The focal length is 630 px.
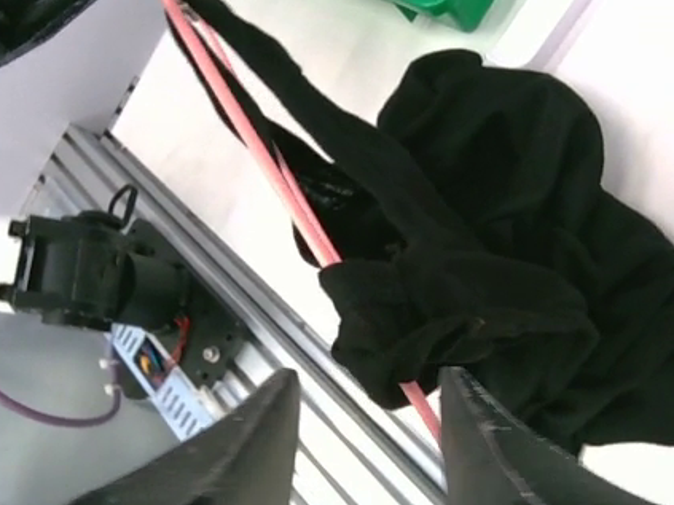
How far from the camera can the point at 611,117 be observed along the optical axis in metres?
0.39

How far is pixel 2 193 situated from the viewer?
0.76 meters

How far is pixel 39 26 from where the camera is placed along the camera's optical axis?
0.20 meters

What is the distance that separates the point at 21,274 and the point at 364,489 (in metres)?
0.28

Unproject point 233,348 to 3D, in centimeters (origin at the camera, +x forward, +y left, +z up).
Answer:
(52.1, 8.5, -8.0)

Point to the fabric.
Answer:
(544, 255)

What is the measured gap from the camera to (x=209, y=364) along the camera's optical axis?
53.2 centimetres

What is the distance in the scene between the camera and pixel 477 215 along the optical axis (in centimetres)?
37.5

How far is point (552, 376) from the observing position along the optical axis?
30.9 cm

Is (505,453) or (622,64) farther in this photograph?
(622,64)

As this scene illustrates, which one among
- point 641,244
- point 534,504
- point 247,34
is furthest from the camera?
point 641,244

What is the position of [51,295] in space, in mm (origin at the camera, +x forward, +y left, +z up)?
(452, 200, -31)

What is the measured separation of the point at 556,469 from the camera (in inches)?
3.24

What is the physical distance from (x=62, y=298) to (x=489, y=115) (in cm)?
31.8

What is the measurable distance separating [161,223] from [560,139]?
398 millimetres

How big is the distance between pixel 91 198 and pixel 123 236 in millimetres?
231

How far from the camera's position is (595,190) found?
347 mm

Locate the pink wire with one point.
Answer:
(217,74)

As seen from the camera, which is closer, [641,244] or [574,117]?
[641,244]
